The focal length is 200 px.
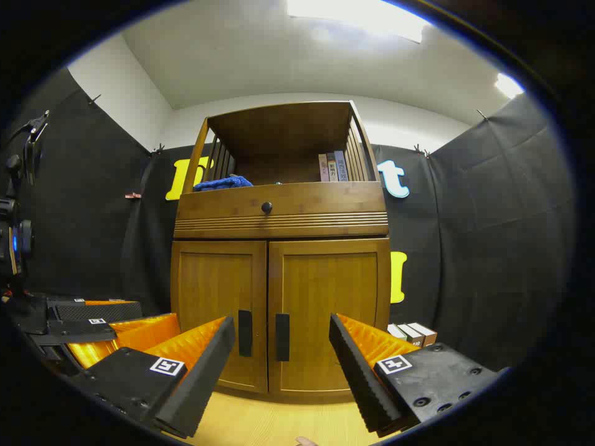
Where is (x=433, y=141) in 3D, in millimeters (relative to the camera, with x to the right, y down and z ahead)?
(1494, -996, 1618)

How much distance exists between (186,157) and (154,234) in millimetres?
564

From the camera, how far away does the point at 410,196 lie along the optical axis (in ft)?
3.52

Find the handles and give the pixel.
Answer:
[282,337]

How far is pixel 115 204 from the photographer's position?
72.7 centimetres

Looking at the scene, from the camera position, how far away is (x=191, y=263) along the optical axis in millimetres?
449

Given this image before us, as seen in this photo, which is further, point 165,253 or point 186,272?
point 165,253

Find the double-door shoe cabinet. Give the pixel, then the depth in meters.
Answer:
[279,310], 0.406 meters

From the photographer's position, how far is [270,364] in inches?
14.58

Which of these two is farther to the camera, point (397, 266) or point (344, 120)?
point (397, 266)

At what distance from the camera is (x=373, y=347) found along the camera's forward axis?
8.5 centimetres

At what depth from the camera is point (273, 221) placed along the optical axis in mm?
467

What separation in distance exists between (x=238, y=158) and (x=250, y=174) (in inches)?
5.72

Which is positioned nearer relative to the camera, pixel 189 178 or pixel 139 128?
pixel 189 178

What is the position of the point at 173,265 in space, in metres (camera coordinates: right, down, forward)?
(-0.330, 0.129, 0.446)

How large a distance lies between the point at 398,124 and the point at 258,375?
240.7 cm

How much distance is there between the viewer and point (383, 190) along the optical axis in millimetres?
1069

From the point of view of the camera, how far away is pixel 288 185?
49.8cm

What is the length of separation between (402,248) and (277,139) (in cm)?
91.0
